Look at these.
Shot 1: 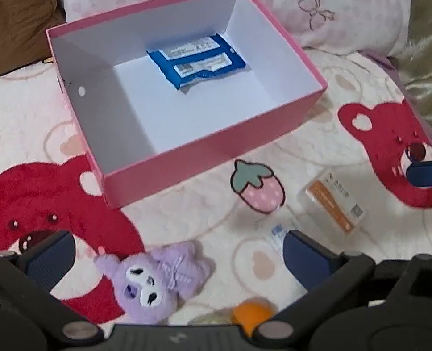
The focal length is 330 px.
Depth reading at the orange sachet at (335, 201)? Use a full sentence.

Relative to the camera, the orange sachet at (335, 201) sits at a depth of 402 millimeters.

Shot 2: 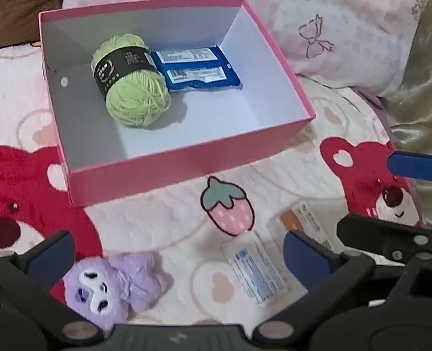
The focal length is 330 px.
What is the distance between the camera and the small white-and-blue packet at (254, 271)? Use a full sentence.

From where the picture was taken, the small white-and-blue packet at (254, 271) is about 366 millimeters away.

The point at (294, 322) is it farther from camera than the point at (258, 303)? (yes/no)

no

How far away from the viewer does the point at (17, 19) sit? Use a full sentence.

The range from the camera to the point at (17, 19) is 344 millimeters.

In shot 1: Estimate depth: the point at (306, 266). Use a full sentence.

The estimated depth of the point at (306, 266) from the camera is 119 millimeters.

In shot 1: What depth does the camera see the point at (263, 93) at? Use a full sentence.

Measured from the camera, the point at (263, 93) is 483 millimeters away.

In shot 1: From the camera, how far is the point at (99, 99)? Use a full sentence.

The depth at the point at (99, 99) is 422 millimeters.

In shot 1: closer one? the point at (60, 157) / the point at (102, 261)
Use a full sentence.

Comparing the point at (60, 157) with the point at (102, 261), the nearer to the camera is the point at (102, 261).

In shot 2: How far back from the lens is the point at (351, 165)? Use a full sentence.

The estimated depth of the point at (351, 165) from the camera is 504 millimeters.

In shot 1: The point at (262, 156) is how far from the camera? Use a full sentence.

The distance from the camera to the point at (262, 156) is 443 millimeters.

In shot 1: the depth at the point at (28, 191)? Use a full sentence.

The depth of the point at (28, 191) is 353 millimeters.

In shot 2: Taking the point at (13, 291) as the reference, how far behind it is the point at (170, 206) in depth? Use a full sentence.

Depth-wise, the point at (170, 206) exceeds the point at (13, 291) by 321 millimeters.

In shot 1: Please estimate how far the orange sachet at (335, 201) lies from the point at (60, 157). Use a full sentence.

The Euclidean distance from the orange sachet at (335, 201) to the point at (60, 157) measures 347 millimeters.

